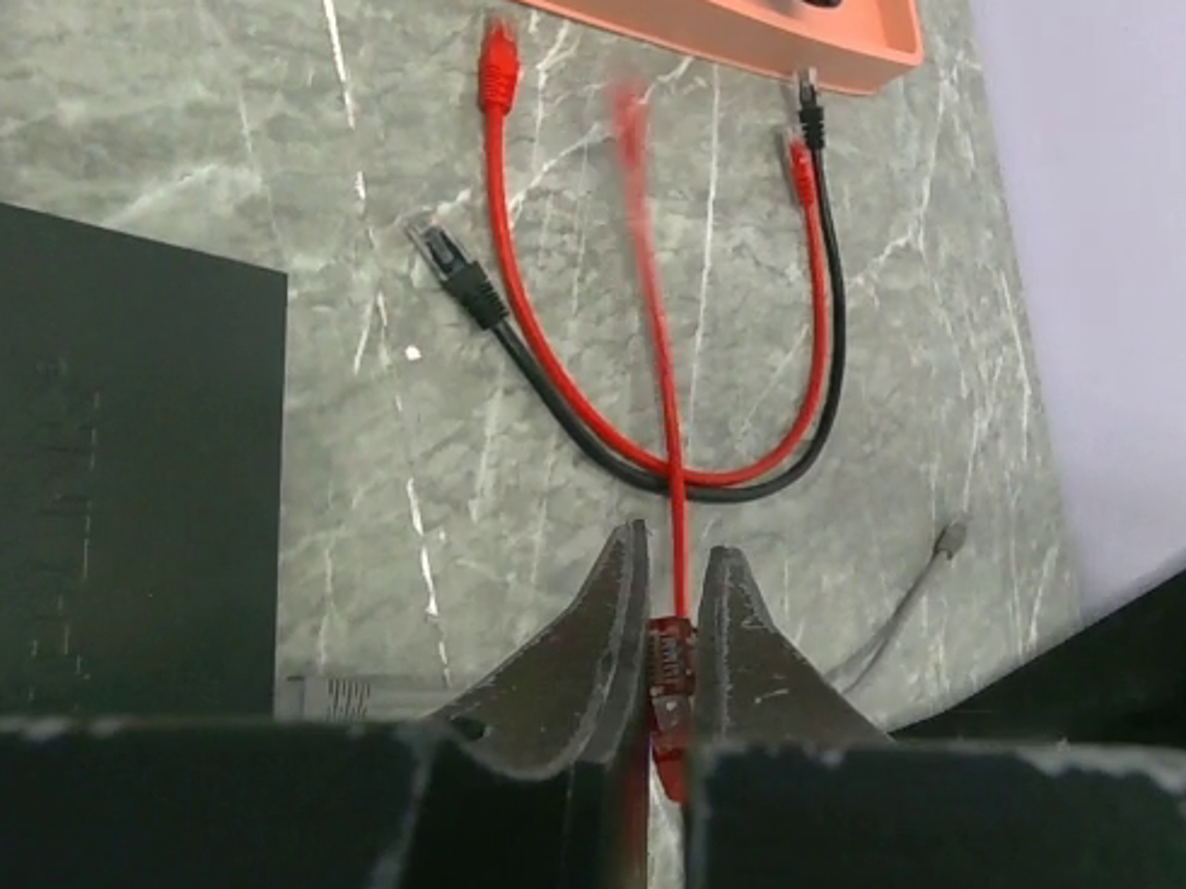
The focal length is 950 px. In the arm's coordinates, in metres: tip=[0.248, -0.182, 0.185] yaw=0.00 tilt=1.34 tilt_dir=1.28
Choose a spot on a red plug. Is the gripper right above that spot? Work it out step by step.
Red plug: at (498, 54)
Where the gripper would land: (249, 627)
Offset right in the picture ≈ 0.058 m
Offset up in the picture ≈ 0.221 m
Picture right, in the arm's axes = (cos(yaw), sin(yaw)) = (cos(0.00), sin(0.00)) = (1.000, 0.000)
Picture up, in the arm's axes = (-sin(yaw), cos(yaw)) = (0.000, 1.000)
Move = offset right × picture right + offset up × picture up = 0.058 × (1.000, 0.000) + 0.221 × (0.000, 1.000) = (0.058, 0.221) m
New position = tip + move = (0.248, -0.182) + (0.058, 0.221) = (0.306, 0.039) m
Distance to move = √(0.058² + 0.221²) = 0.228 m
Lined up (within 0.02 m)? 0.228 ≥ 0.02, so no
